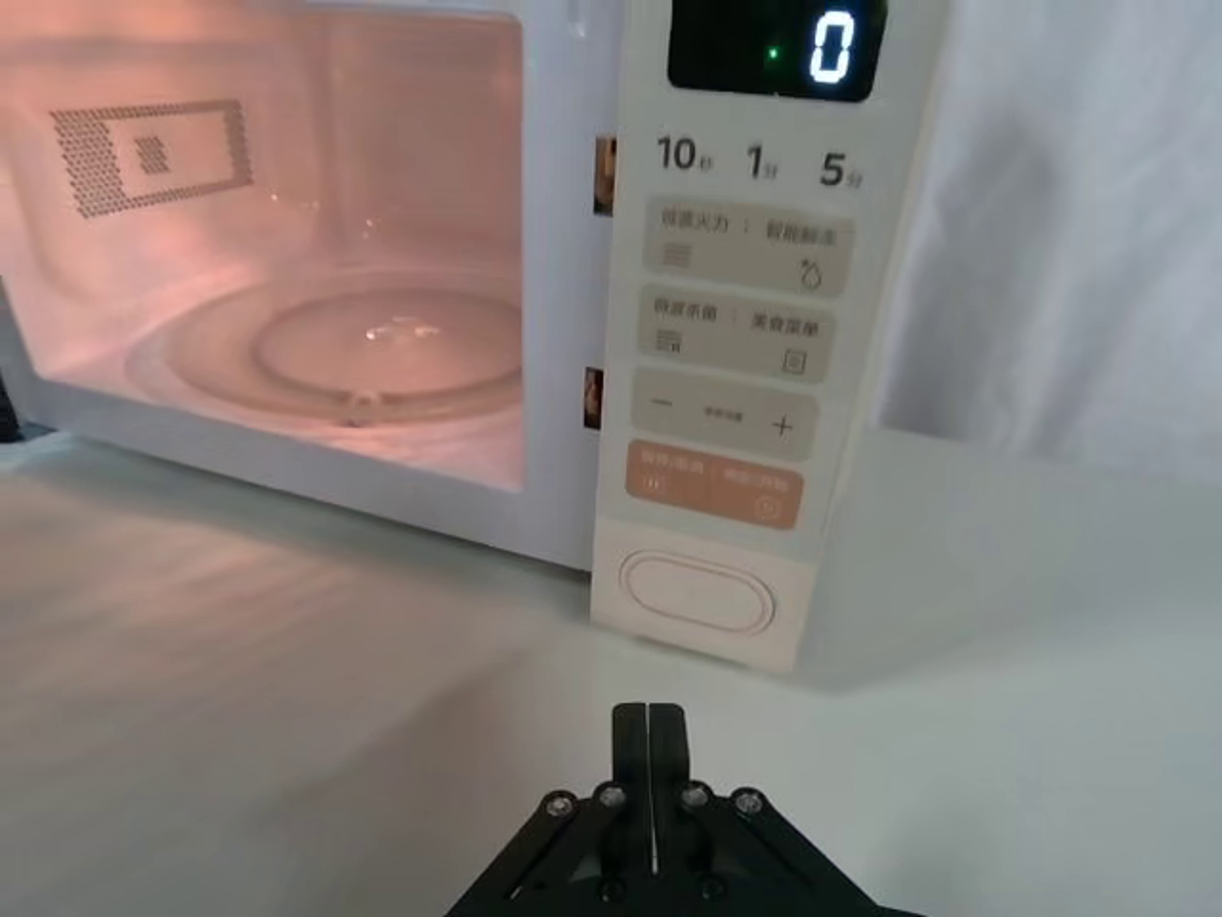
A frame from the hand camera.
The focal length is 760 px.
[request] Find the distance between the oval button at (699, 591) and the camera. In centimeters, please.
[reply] ~27 cm
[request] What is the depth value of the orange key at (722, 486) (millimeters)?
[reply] ~250 mm
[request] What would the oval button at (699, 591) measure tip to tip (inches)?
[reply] ~2 in
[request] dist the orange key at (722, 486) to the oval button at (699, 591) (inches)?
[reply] ~2 in
